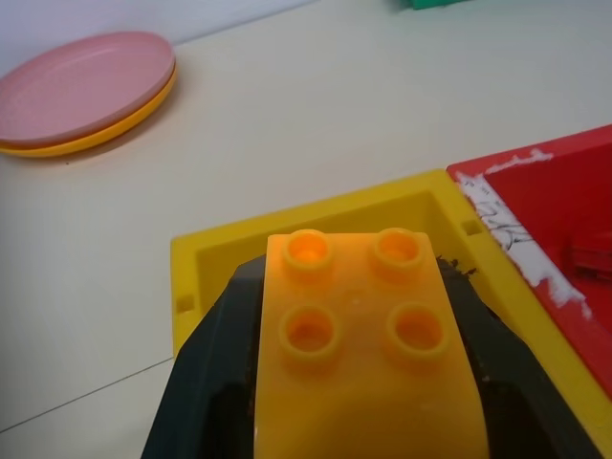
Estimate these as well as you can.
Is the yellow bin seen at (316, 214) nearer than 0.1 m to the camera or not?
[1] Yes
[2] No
2
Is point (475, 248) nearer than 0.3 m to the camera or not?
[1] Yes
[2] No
1
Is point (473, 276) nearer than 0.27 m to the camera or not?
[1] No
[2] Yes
2
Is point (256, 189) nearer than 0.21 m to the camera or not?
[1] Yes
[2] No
2
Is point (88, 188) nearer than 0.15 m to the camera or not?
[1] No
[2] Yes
1
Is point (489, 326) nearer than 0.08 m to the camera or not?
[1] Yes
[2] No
1
